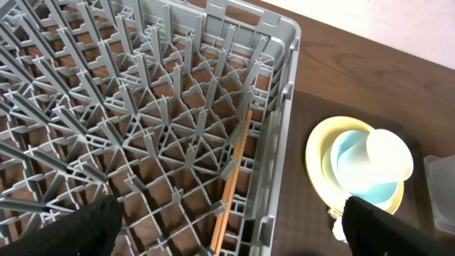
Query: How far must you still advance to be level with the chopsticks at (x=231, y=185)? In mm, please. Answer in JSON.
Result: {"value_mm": 190}
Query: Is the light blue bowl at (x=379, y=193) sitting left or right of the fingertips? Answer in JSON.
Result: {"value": "right"}
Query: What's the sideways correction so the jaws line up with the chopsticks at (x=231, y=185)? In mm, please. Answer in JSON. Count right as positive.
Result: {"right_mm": 3}
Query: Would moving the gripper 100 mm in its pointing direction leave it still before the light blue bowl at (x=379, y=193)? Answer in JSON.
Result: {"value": true}
